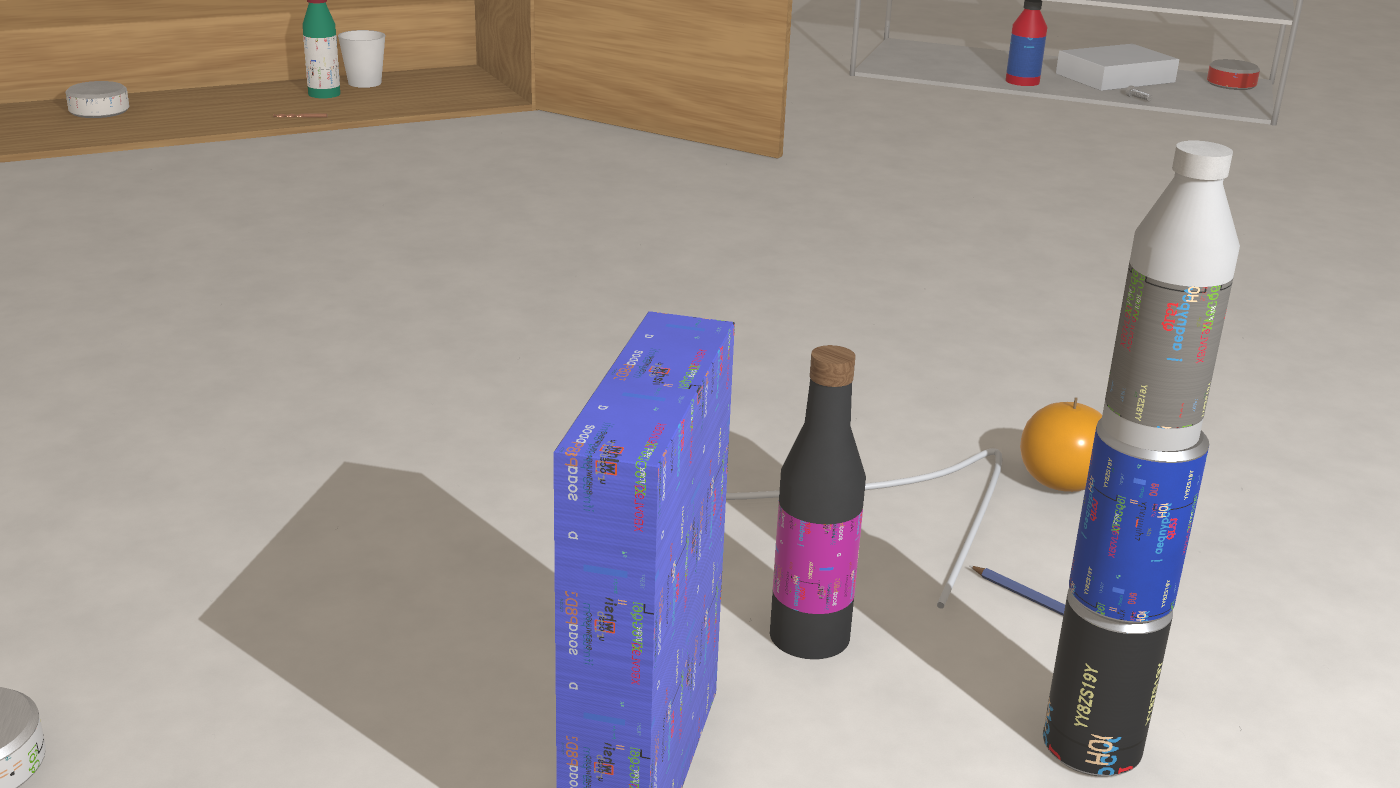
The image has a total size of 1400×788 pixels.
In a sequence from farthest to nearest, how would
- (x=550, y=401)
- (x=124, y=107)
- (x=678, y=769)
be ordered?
(x=124, y=107)
(x=550, y=401)
(x=678, y=769)

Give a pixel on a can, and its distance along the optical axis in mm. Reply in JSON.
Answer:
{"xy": [1103, 690], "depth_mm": 939}

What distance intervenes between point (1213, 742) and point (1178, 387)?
0.30 metres

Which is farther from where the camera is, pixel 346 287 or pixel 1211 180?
pixel 346 287

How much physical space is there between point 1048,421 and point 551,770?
55.7cm

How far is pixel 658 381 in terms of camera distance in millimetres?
830

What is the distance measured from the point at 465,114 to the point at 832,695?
1.47m

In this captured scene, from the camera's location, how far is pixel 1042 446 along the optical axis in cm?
127.5

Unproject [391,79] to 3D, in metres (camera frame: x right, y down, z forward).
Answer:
(-0.506, -0.516, 2.424)

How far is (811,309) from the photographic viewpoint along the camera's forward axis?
1655mm

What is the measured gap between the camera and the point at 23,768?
92.2cm

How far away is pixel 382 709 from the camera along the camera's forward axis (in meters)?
1.01

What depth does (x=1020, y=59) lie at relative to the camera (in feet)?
8.29

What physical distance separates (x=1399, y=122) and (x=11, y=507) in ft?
7.18

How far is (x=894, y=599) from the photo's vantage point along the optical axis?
3.767ft

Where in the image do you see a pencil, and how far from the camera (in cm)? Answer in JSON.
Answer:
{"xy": [1020, 589], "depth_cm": 115.5}

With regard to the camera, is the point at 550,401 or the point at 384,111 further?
the point at 384,111

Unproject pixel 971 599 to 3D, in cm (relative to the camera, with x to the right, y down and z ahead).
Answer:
(21.2, 16.0, 115.2)

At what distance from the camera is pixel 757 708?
1.02 m
